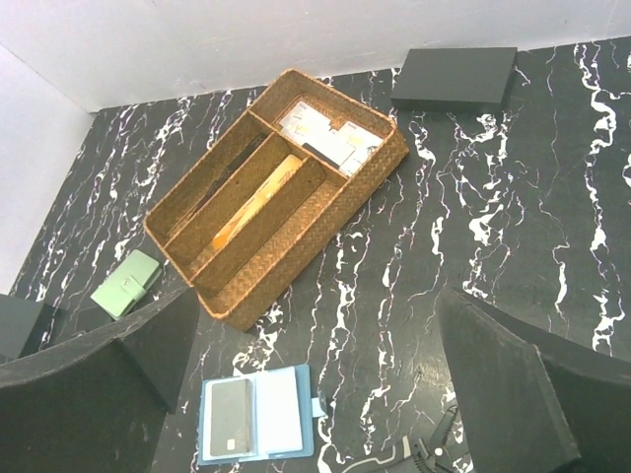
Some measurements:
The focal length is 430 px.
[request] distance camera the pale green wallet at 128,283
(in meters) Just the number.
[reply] 0.683
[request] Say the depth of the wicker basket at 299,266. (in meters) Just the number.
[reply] 0.581
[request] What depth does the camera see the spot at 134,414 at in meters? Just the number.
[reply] 0.098
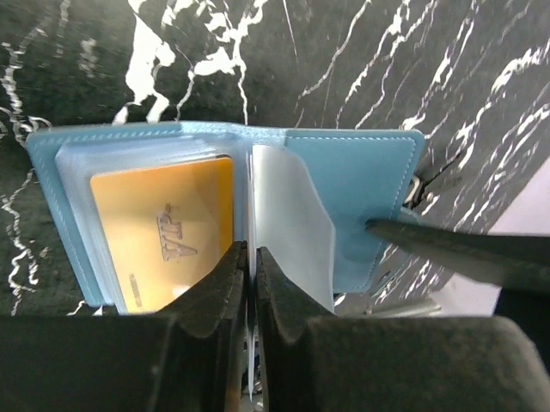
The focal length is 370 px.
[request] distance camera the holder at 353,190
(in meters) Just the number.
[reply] 0.165
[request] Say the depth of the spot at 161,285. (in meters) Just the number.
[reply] 0.173
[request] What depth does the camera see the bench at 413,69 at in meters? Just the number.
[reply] 0.238
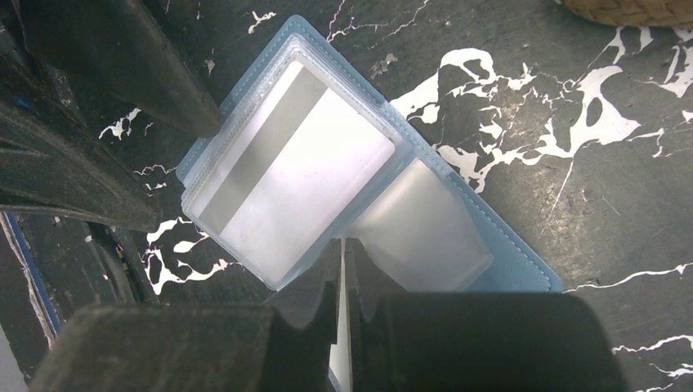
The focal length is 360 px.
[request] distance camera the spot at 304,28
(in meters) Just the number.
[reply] 0.158
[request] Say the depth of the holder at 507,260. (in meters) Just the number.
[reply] 0.142
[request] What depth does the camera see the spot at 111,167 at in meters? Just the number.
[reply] 0.100
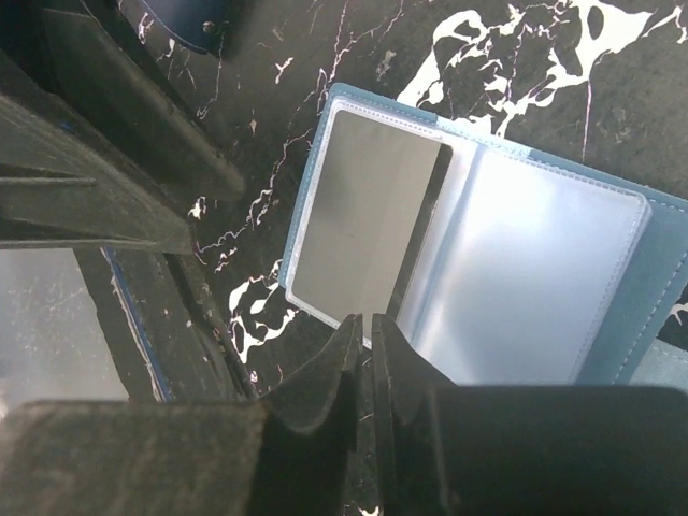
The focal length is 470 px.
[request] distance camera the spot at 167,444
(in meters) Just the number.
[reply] 0.032
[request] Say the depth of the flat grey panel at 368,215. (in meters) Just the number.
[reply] 0.189
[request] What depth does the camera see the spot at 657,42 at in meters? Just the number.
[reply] 0.133
